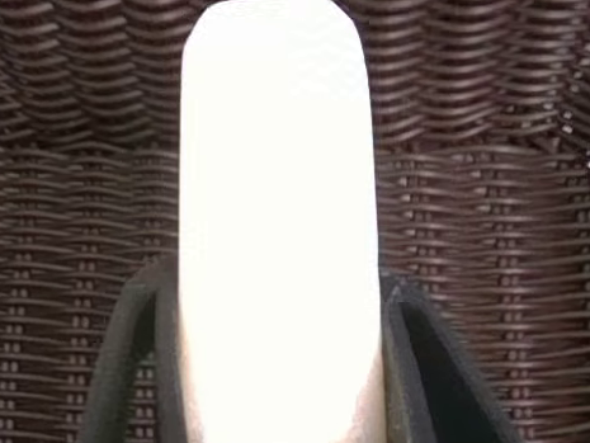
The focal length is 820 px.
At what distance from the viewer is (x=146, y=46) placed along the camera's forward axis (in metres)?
0.240

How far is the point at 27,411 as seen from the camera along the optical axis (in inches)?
9.25

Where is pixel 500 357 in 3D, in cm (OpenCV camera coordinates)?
(6.1, 4.1, 25.1)

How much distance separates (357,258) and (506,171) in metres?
0.136

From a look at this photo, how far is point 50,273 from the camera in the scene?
0.254 metres

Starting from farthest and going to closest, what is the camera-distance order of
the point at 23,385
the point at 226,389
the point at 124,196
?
the point at 124,196 → the point at 23,385 → the point at 226,389

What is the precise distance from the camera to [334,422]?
145 mm

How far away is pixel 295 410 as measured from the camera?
0.474ft

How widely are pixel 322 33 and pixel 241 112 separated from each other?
0.075 ft

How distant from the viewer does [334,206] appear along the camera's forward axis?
0.156 m

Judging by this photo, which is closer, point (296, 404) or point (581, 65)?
point (296, 404)

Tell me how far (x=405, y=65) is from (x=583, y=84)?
5.4 centimetres

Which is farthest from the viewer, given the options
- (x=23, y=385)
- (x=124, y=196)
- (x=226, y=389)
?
(x=124, y=196)

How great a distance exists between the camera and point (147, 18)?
0.231 m

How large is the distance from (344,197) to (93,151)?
14.2 cm

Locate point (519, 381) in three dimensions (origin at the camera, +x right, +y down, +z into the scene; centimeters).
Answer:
(6.6, 4.8, 24.8)

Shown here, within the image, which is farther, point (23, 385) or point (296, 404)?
point (23, 385)

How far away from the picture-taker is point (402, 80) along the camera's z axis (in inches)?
10.02

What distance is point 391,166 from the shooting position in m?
0.273

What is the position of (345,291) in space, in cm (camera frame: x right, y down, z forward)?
(0.9, 1.3, 15.1)

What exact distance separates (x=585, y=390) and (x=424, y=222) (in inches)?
2.73

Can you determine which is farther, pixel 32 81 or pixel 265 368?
pixel 32 81
